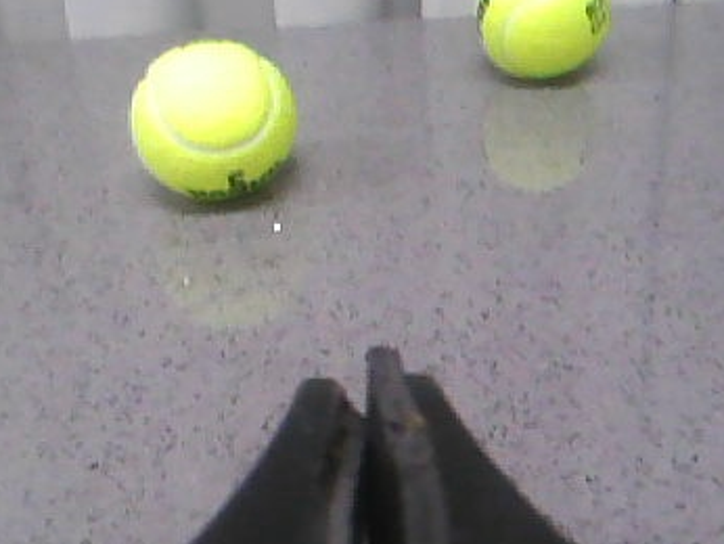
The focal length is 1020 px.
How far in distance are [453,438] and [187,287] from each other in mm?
299

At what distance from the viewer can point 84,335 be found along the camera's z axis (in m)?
0.368

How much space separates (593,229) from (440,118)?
136 millimetres

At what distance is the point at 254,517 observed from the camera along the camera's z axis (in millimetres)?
84

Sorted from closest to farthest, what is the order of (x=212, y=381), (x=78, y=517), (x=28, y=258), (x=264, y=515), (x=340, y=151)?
(x=264, y=515) < (x=78, y=517) < (x=212, y=381) < (x=28, y=258) < (x=340, y=151)

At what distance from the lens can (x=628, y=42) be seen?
57.3 cm

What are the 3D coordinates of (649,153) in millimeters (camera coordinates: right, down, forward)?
(126, -52, 447)

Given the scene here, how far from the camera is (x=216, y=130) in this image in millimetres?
410

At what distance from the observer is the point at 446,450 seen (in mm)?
95

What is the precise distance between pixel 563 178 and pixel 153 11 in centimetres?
34.7

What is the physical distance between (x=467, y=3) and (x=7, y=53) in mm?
304

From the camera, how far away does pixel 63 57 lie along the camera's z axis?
0.649 metres

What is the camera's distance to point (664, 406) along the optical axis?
0.301 meters

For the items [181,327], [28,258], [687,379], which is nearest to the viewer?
[687,379]

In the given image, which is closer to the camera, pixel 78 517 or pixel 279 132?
pixel 78 517

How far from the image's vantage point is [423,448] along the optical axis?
9.5cm

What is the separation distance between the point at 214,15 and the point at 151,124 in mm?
282

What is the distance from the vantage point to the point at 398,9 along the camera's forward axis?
0.664 meters

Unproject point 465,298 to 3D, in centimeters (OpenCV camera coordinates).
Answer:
(3.6, 0.9, 36.2)

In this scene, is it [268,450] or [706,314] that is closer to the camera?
[268,450]

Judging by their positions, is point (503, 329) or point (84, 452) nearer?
point (84, 452)

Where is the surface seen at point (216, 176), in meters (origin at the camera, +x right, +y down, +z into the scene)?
(-0.060, -0.039, 0.421)

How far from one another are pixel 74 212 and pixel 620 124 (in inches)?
9.97
